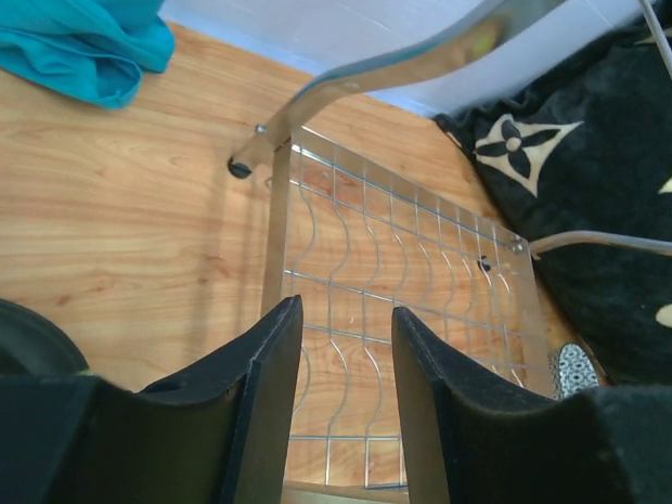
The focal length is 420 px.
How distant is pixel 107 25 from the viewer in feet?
0.912

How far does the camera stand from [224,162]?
394mm

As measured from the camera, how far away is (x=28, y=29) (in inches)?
10.70

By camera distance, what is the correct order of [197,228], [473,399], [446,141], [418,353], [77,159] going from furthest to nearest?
[446,141] → [197,228] → [77,159] → [418,353] → [473,399]

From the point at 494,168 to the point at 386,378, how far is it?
1.235ft

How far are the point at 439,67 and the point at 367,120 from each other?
325mm

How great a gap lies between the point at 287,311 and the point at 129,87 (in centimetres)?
27.8

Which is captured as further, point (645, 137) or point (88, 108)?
point (645, 137)

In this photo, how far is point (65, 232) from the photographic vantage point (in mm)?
296

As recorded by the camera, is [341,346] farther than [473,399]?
Yes

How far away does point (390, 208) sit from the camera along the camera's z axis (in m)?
0.519

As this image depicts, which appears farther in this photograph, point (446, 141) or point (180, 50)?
point (446, 141)

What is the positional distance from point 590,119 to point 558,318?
329mm

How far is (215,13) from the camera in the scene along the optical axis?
1.366 ft

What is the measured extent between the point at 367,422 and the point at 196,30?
1.369ft

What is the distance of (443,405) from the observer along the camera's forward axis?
66 mm

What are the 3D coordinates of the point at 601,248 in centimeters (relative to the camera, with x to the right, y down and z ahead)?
(36.4, -0.4, 56.8)

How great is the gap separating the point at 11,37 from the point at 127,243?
0.482ft

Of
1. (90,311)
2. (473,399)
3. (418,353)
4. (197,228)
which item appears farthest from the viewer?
(197,228)

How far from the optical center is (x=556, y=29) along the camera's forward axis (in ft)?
1.741

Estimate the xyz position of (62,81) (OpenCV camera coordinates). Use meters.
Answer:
(-0.193, -0.120, 0.300)

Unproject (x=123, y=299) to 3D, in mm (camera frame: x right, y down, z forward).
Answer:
(-153, 34, 305)

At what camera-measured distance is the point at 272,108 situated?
0.450m
